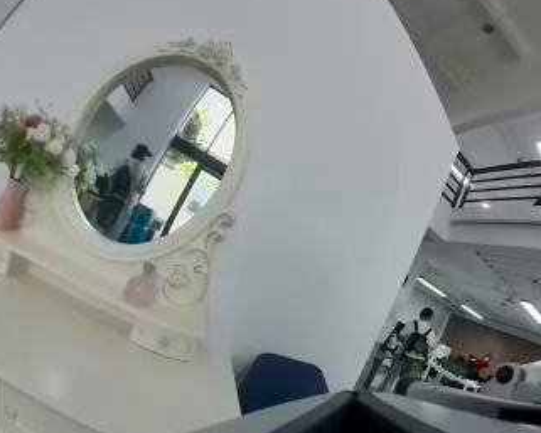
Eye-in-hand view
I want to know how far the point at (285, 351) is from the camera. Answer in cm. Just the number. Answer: 83
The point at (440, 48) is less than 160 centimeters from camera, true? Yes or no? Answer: No
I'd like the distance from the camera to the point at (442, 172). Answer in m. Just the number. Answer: 1.05
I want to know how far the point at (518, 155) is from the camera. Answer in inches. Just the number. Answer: 163
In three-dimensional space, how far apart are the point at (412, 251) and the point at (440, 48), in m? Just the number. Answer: 5.23
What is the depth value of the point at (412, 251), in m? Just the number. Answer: 0.99
